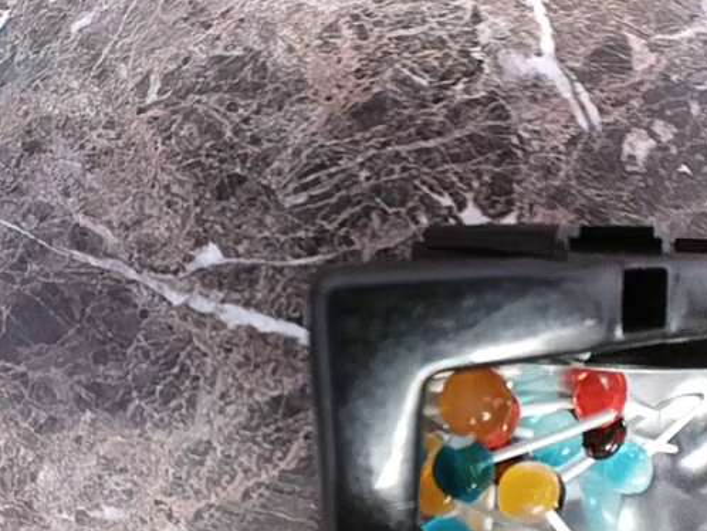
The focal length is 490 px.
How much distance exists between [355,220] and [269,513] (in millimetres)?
99

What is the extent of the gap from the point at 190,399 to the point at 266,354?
0.029m

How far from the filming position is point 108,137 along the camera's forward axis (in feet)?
0.448

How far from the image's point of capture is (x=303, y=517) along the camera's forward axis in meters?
0.145

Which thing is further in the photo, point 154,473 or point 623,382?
point 154,473

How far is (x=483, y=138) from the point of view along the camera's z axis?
5.57 inches

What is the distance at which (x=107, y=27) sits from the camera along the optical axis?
0.440 feet

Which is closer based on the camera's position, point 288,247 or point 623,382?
point 623,382

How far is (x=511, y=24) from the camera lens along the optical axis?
0.140 metres

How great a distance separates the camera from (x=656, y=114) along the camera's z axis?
0.471ft

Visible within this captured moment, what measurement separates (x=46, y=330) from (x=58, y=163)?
5.4 centimetres

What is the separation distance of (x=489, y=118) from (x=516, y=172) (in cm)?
1.9

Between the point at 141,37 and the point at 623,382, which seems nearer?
the point at 623,382

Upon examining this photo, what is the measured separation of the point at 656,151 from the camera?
0.144m

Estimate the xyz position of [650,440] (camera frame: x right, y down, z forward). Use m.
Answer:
(0.078, 0.045, 0.106)

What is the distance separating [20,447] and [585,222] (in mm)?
211

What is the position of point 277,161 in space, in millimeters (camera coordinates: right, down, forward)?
(-22, -30, 139)

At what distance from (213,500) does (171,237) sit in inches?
3.39

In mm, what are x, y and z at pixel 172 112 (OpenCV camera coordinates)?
(-55, -47, 137)

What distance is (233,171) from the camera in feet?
0.456

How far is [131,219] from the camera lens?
0.138m
